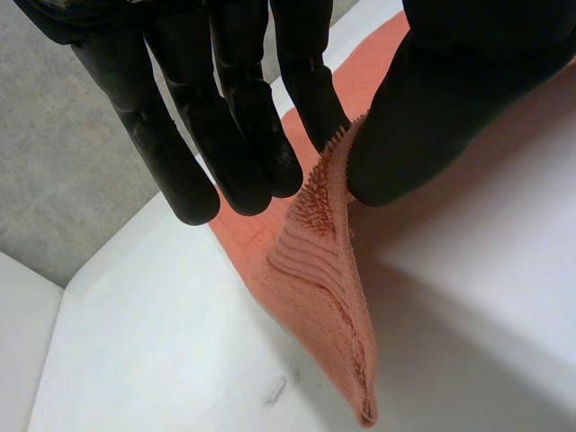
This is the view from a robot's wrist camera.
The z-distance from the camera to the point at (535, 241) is 7 inches.
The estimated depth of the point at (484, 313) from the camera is 6 inches.
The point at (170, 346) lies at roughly 12 inches from the camera.
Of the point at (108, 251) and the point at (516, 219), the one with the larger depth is the point at (108, 251).
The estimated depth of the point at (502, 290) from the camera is 7 inches.
